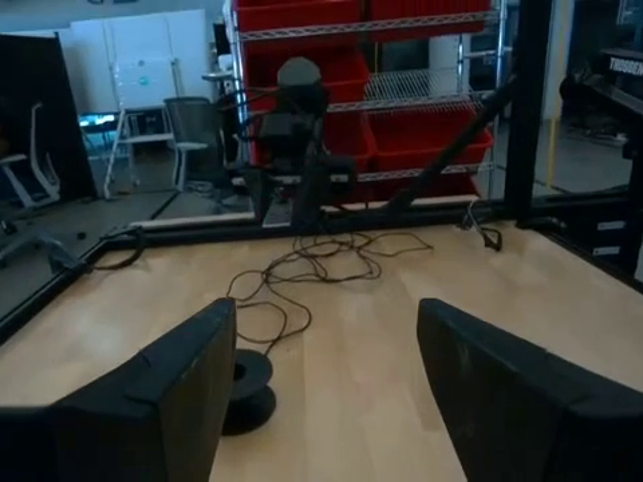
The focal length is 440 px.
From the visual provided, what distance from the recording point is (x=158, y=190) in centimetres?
375.5

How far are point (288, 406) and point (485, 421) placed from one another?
0.960 ft

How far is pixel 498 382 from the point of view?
0.076 metres

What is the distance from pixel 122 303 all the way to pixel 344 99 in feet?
4.006

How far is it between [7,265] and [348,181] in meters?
3.128

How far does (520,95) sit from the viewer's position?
2.193ft

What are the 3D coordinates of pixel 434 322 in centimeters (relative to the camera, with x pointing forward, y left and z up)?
(9.9, -2.5, -1.8)

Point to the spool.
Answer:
[241, 388]

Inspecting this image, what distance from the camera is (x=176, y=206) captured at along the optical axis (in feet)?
10.624

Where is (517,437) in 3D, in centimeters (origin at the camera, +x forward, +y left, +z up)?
(7.1, -3.1, -3.2)

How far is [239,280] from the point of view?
578mm

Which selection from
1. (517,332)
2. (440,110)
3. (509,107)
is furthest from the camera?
(440,110)

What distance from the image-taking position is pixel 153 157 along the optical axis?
12.361ft

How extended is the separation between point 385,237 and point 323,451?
0.440 m

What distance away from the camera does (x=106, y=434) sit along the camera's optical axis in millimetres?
43

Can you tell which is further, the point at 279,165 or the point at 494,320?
the point at 279,165

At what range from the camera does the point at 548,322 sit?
0.448 metres

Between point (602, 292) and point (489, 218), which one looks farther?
point (489, 218)
